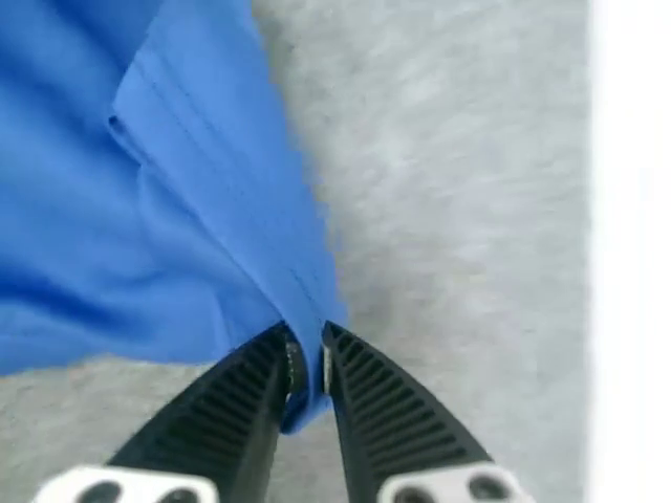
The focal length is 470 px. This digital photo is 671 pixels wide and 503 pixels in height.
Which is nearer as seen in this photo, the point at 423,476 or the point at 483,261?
the point at 423,476

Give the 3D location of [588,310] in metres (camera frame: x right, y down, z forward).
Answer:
(0.200, 0.049, 0.372)

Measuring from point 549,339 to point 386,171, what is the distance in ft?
0.662

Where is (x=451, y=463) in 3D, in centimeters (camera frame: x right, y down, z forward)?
(2.0, 3.7, 8.1)

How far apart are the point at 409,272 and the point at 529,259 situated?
0.102 meters

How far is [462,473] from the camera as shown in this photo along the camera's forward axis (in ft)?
0.244

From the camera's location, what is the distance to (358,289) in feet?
0.924

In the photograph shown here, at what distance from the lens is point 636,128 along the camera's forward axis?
32.0 centimetres

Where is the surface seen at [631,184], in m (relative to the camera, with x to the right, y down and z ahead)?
(0.207, -0.043, 0.329)

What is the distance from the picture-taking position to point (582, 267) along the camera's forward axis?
1.189 feet

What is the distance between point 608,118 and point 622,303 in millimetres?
134

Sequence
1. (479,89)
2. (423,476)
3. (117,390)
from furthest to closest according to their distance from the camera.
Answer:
(479,89), (117,390), (423,476)

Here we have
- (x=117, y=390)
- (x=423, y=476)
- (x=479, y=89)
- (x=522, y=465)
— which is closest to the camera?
(x=423, y=476)

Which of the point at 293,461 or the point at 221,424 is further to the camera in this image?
the point at 293,461

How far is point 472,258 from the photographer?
1.035 feet

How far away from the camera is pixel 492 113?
0.968 ft

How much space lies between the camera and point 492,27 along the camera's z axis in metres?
0.280

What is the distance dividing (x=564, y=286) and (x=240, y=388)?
1.055 ft

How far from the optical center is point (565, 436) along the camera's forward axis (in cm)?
40.5

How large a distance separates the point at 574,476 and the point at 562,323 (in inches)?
6.24

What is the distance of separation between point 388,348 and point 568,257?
160mm

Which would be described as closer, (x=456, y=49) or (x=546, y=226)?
(x=456, y=49)

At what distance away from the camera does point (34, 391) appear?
0.713ft
